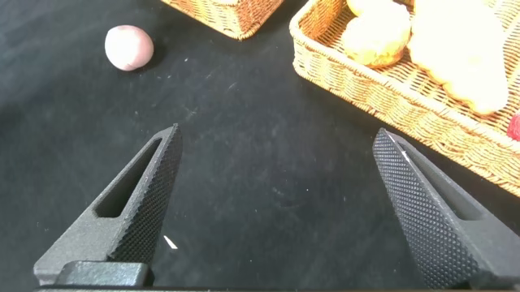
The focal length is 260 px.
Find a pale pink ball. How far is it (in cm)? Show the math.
Location: (128, 44)
Edges: (105, 48), (153, 48)
Span in the image = 153 − 105 = 48 px
Actual span ≈ 6.9 cm
Depth = focal length × actual span / span in the image = 260 × 6.9 / 48 = 37.4 cm
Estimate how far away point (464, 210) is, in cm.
7.7
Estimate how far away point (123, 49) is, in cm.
38.3
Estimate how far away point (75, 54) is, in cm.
45.6
